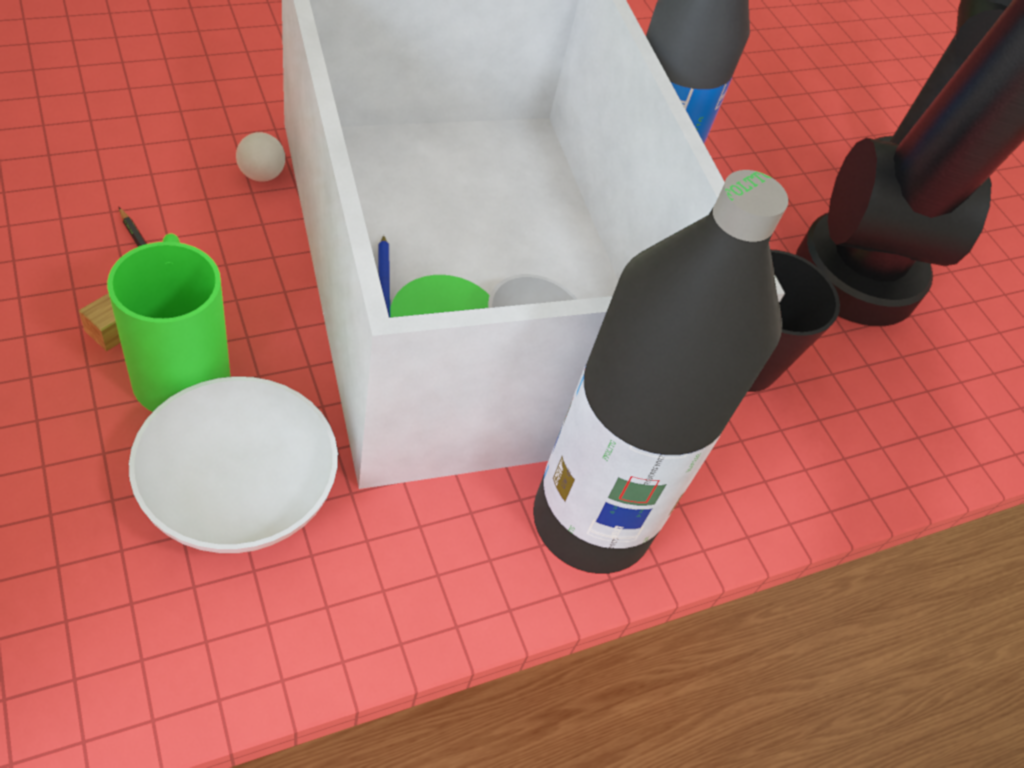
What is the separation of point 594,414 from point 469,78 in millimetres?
444

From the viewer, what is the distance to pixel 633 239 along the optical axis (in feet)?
2.575

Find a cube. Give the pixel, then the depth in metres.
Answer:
(101,322), 0.682 metres

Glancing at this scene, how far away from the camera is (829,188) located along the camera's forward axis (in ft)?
3.116

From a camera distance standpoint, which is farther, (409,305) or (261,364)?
(409,305)

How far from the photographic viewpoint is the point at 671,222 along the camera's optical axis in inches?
28.28

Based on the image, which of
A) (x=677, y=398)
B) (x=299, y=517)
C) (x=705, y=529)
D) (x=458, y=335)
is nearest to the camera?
(x=677, y=398)

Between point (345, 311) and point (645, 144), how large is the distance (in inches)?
10.87

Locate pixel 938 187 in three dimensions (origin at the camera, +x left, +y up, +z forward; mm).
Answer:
(-322, 148, 733)

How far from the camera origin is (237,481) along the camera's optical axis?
2.139 feet

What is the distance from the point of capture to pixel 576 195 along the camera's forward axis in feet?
2.877

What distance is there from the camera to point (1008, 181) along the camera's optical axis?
39.64 inches

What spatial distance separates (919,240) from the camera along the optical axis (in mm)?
776

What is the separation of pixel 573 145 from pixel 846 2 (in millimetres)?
504

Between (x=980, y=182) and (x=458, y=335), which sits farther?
(x=980, y=182)

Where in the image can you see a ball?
(260, 156)

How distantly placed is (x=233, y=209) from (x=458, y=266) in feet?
0.627

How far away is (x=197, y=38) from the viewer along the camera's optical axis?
3.016 feet

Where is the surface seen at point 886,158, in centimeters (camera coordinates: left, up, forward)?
(-29.4, 17.7, 76.2)
